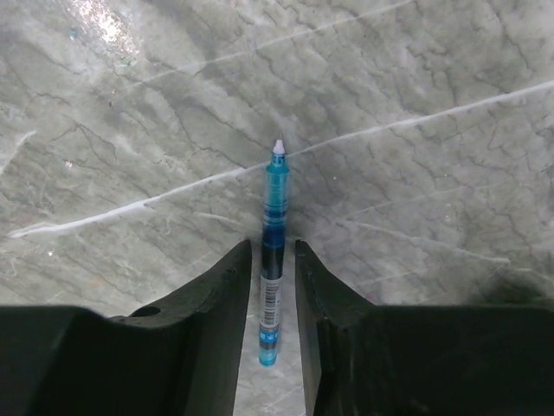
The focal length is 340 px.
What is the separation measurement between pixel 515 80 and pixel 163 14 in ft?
0.411

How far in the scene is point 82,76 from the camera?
11.2 cm

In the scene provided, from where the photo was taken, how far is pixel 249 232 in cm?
14.7

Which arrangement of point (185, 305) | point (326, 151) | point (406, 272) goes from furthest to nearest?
point (406, 272), point (326, 151), point (185, 305)

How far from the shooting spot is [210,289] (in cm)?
9.0

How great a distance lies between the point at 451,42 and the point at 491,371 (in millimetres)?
118

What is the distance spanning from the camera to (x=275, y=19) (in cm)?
10.9

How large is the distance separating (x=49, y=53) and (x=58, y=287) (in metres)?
0.101

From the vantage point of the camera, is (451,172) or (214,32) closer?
(214,32)

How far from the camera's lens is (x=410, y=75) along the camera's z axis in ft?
0.396

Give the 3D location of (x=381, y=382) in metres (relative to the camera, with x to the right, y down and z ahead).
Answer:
(0.009, 0.016, 0.030)

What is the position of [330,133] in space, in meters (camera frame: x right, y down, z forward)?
(0.018, -0.028, 0.128)

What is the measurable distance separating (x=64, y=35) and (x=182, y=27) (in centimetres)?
3.7

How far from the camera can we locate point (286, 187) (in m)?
0.137

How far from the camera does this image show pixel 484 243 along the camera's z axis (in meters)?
0.160

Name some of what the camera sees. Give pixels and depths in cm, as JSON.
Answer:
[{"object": "blue-teal stick pen", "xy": [275, 209], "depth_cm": 13.8}]

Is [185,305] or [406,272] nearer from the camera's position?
[185,305]

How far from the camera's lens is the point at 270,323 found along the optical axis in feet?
0.545
